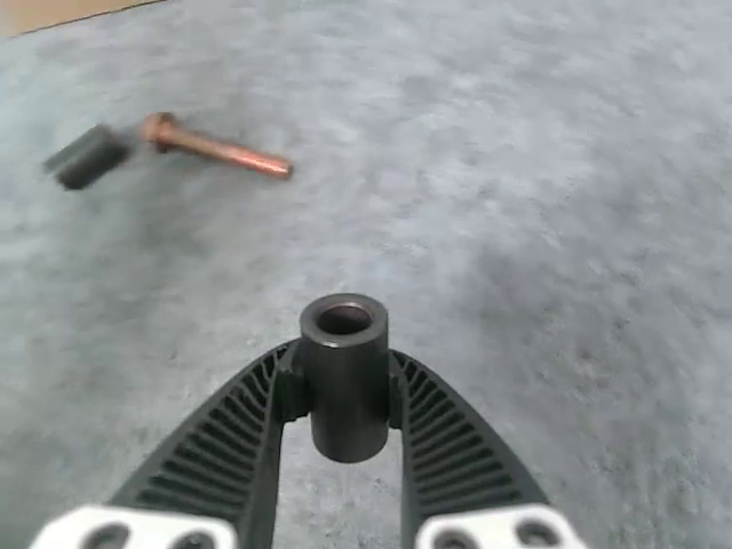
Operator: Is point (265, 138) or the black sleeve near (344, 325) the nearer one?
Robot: black sleeve near (344, 325)
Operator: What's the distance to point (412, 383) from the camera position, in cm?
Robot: 11.6
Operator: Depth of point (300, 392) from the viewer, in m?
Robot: 0.120
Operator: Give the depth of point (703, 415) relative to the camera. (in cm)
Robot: 20.6
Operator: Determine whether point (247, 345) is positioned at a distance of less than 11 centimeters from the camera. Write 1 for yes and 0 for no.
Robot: 0
